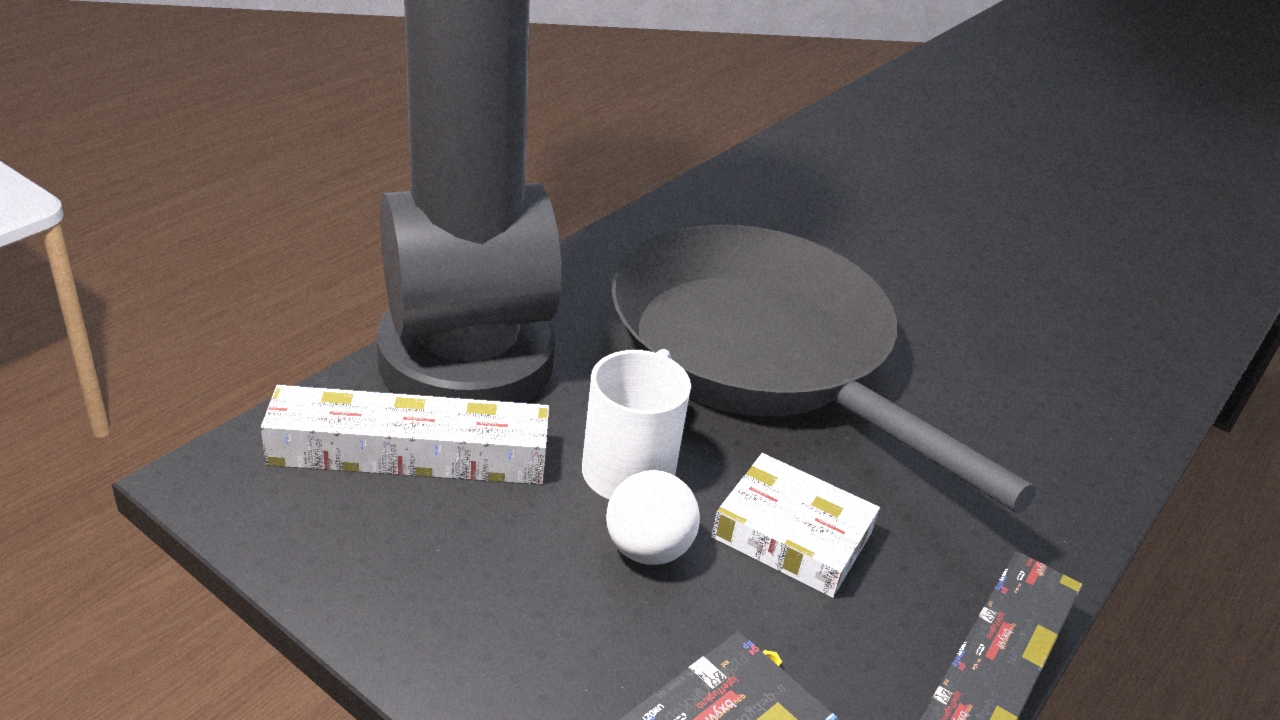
Query: farther from camera: the pan near column 781, row 335 or the ball near column 653, row 517?
A: the pan
B: the ball
Result: A
Query: Give me the direct distance from the box near column 405, row 434 to the pan near column 781, row 335.
A: 60.0cm
B: 35.4cm
C: 12.3cm
D: 20.9cm
Result: B
Query: How much deeper does pixel column 734, row 316 sit in the image than the mug near column 632, row 431?
A: 23.2cm
B: 48.4cm
Result: A
Query: Give me the range from the camera to the box near column 405, row 434.
A: 45.2cm
B: 77.9cm
Result: B
Query: At what distance from the camera does pixel column 746, row 647 appear?
A: 35.5cm
B: 65.7cm
Result: B
Query: Which is at a greater distance from the camera, pixel column 807, row 269 or pixel column 1241, row 29?
A: pixel column 1241, row 29
B: pixel column 807, row 269
Result: A
Query: Depth to pixel column 1137, row 568, please.
A: 134.4cm
B: 90.0cm
C: 200.5cm
D: 60.3cm
Result: C
Query: How far from the camera would you say pixel column 629, row 239 is?
A: 108.1cm
B: 36.7cm
C: 62.9cm
Result: A
